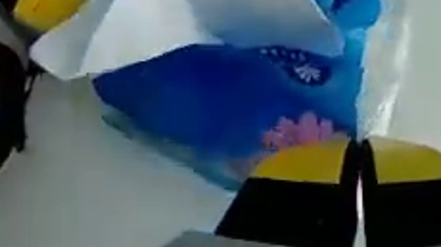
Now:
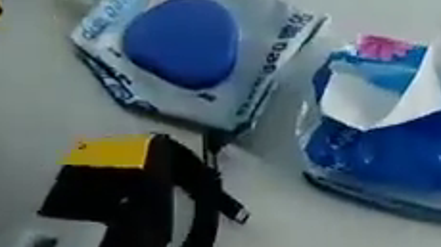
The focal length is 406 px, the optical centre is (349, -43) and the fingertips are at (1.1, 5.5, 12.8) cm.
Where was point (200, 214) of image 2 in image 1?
[0, 123]
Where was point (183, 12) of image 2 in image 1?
out of view
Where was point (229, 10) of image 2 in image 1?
out of view
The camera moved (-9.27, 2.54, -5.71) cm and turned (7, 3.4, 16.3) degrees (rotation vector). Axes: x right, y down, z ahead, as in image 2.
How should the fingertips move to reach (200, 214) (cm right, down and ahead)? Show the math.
Same point in image 1: (0, 123)
Lens distortion: too large to triangulate
Depth ≈ 19.2 cm
Right of the camera ≈ -8.8 cm
Down from the camera ≈ 15.2 cm
Offset = (right, down, depth) - fingertips = (-8.8, 15.2, 19.2) - (1.1, 5.5, 12.8) = (-9.9, 9.7, 6.4) cm
Between the fingers? no
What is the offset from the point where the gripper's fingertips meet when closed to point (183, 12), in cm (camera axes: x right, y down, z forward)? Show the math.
Same point in image 1: out of view, so can't triangulate
Depth ≈ 32.7 cm
Right of the camera ≈ -14.3 cm
Down from the camera ≈ 4.7 cm
Offset = (right, down, depth) - fingertips = (-14.3, 4.7, 32.7) - (1.1, 5.5, 12.8) = (-15.4, -0.8, 19.9) cm
Between the fingers? no
